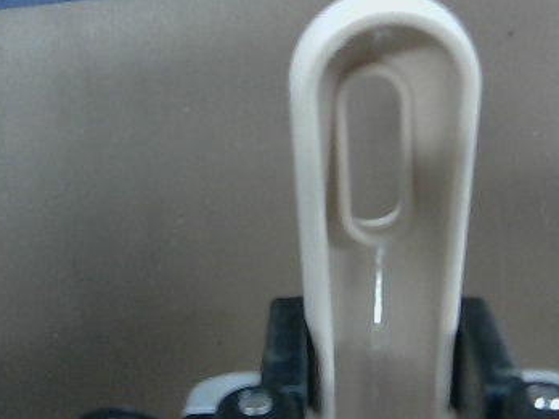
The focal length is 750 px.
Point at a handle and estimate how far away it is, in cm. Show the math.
Pixel: (384, 71)
Opposite edges: (302, 262), (461, 262)
Apparent span = 461 - 302 = 159 px
Actual span ≈ 3.1 cm
Depth = focal length × actual span / apparent span = 750 × 3.1 / 159 = 14.6 cm
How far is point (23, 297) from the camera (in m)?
0.23
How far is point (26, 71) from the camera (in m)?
0.23
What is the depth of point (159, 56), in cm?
22.8
